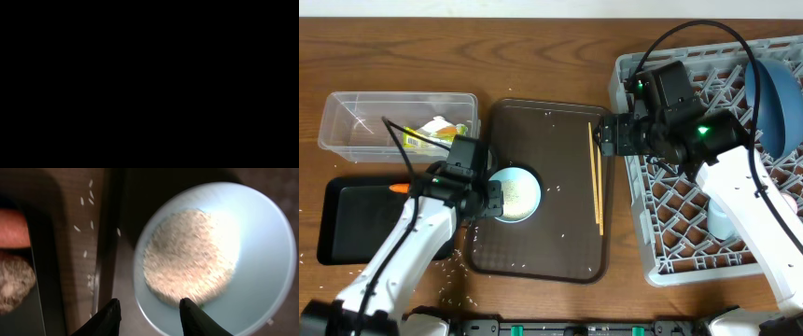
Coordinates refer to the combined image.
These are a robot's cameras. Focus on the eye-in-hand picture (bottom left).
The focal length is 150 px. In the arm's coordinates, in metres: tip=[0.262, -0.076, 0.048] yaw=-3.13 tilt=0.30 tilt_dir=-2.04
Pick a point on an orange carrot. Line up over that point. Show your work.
Orange carrot: pixel (11, 229)
Going straight down, the gripper lands at: (143, 285)
Gap right in the picture ≈ -0.090 m
Gap up in the picture ≈ 0.046 m
Picture right, in the arm's axes = (cos(yaw), sin(yaw)) = (cos(-3.13), sin(-3.13)) = (-1.000, -0.012)
Picture up, in the arm's axes = (-sin(yaw), cos(yaw)) = (0.012, -1.000)
Move = gap right × picture right + gap up × picture up = -0.090 × (-1.000, -0.012) + 0.046 × (0.012, -1.000) = (0.091, -0.045) m
Target = tip + move = (0.262, -0.076) + (0.091, -0.045) = (0.353, -0.121) m
Length of the move = √(0.091² + (-0.045)²) = 0.102 m
Lined up to begin with (within 0.02 m)? 0.102 ≥ 0.02, so no
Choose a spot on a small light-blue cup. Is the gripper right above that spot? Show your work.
Small light-blue cup: pixel (262, 261)
Going straight down, the gripper lands at: (143, 285)
Gap right in the picture ≈ 0.096 m
Gap up in the picture ≈ 0.020 m
Picture right, in the arm's axes = (cos(yaw), sin(yaw)) = (cos(-3.13), sin(-3.13)) = (-1.000, -0.012)
Picture up, in the arm's axes = (-sin(yaw), cos(yaw)) = (0.012, -1.000)
Move = gap right × picture right + gap up × picture up = 0.096 × (-1.000, -0.012) + 0.020 × (0.012, -1.000) = (-0.096, -0.021) m
Target = tip + move = (0.262, -0.076) + (-0.096, -0.021) = (0.166, -0.097) m
Length of the move = √((-0.096)² + (-0.021)²) = 0.098 m
Lined up (within 0.02 m)? 0.098 ≥ 0.02, so no
